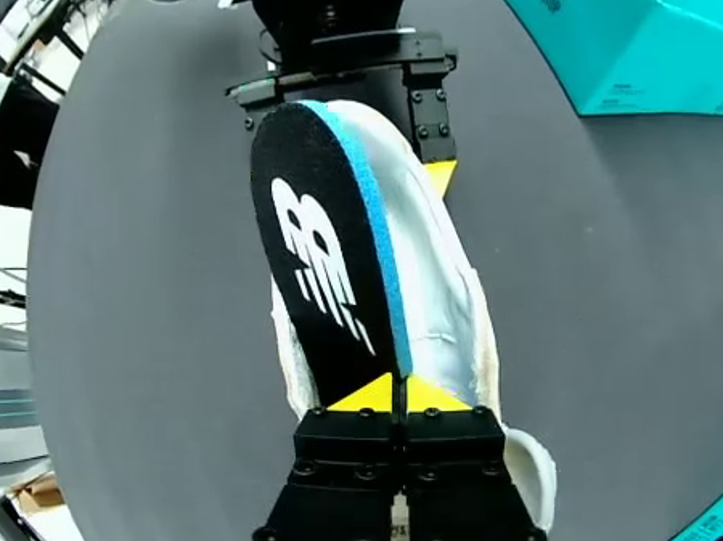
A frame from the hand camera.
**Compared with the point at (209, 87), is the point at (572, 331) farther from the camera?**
nope

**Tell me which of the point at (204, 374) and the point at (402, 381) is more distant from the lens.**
the point at (204, 374)

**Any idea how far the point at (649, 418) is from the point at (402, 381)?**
23.3 cm

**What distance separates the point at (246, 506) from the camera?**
20.3 cm

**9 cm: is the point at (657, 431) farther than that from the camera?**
yep

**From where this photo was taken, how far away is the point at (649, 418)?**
17.3 cm

